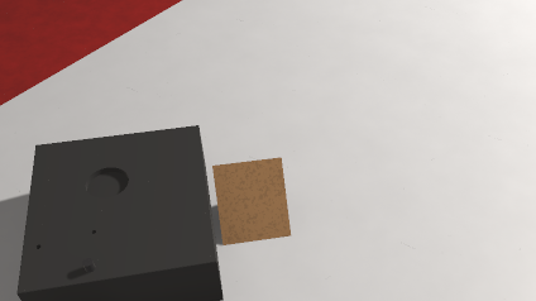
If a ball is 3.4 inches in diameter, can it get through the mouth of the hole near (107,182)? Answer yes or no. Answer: no
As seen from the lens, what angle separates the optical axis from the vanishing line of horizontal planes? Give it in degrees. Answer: 44
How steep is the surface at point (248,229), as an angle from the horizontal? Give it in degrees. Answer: 47
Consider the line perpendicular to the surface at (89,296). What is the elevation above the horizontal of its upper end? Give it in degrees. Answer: 0
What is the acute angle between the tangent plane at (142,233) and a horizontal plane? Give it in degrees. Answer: 0
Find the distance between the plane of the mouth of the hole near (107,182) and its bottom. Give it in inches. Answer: 0.3
